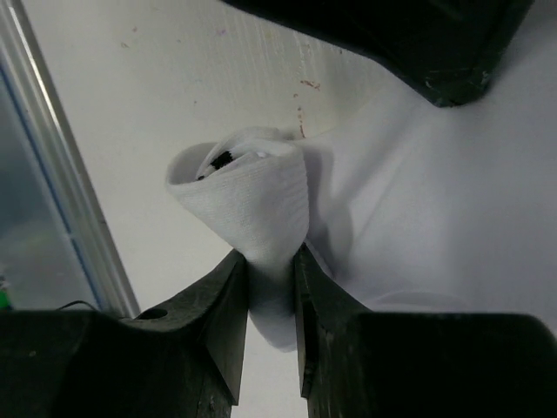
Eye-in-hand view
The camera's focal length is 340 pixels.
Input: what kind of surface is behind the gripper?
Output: a pale, scuffed flat surface
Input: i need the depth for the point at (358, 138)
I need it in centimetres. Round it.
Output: 13 cm
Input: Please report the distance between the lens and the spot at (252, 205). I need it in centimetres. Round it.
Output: 12 cm
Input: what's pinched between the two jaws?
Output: a folded piece of fabric
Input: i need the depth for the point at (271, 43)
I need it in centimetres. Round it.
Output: 13 cm
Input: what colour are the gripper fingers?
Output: The gripper fingers are black.
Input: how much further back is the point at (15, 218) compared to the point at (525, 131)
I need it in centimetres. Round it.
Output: 35 cm
